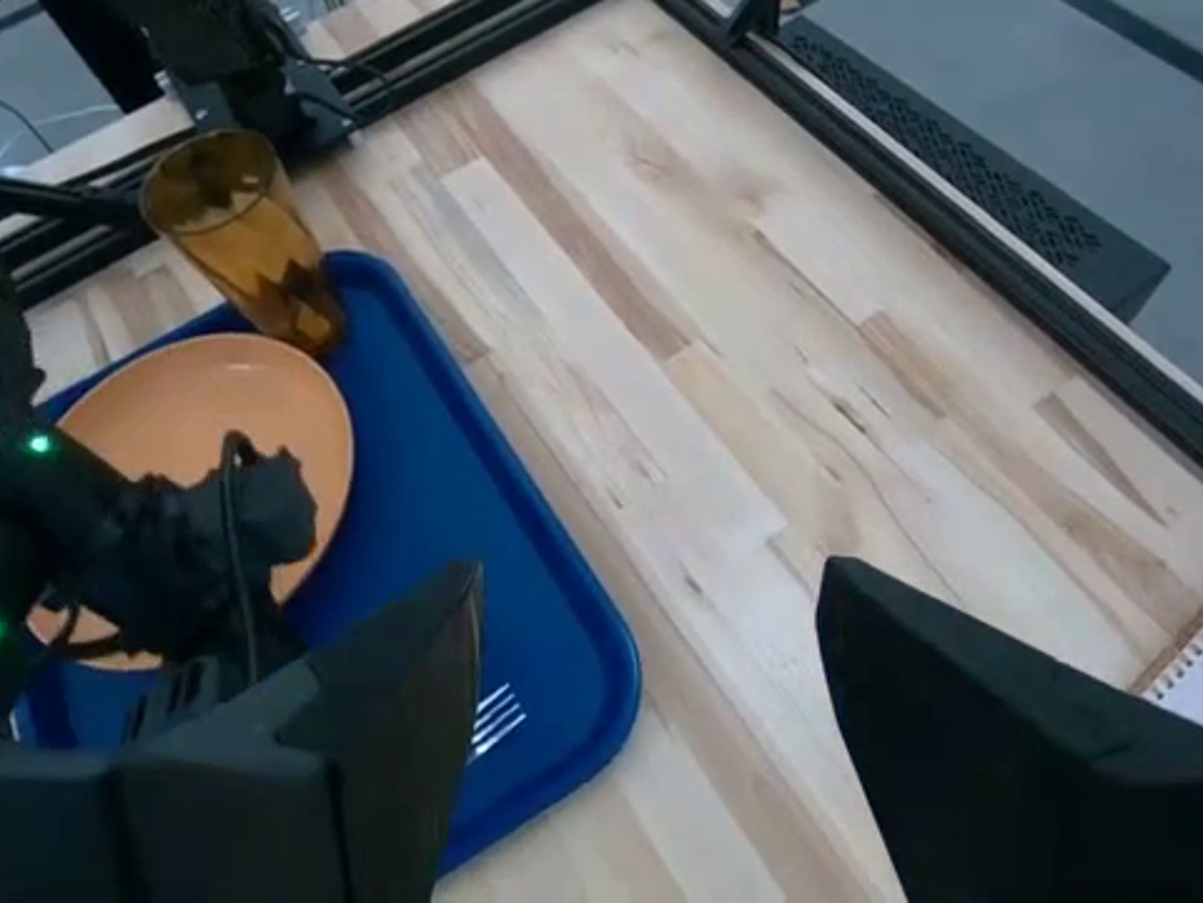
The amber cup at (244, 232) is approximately 3.0 in in width.
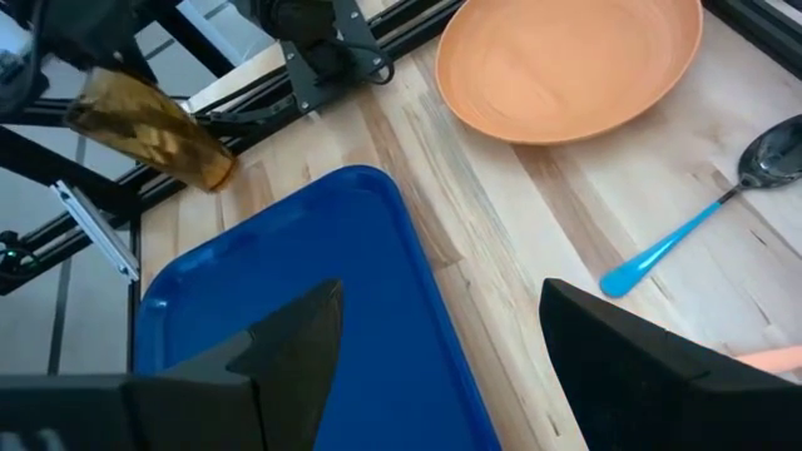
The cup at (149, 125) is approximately 3.1 in in width.
